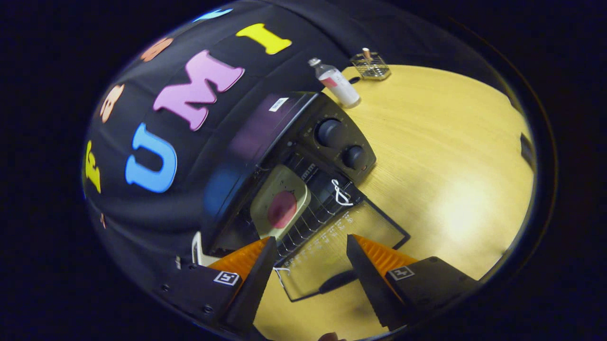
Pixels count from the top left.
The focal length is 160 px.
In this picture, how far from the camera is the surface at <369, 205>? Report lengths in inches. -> That's 10.2in.
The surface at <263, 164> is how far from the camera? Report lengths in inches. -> Depth: 6.2in.
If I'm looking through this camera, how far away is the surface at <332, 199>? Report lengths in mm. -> The camera is 257mm from the surface at <332, 199>.
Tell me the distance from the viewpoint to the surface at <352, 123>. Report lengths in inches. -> I'd estimate 6.9in.
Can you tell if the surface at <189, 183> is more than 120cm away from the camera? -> Nope
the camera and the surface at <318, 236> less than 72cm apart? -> Yep
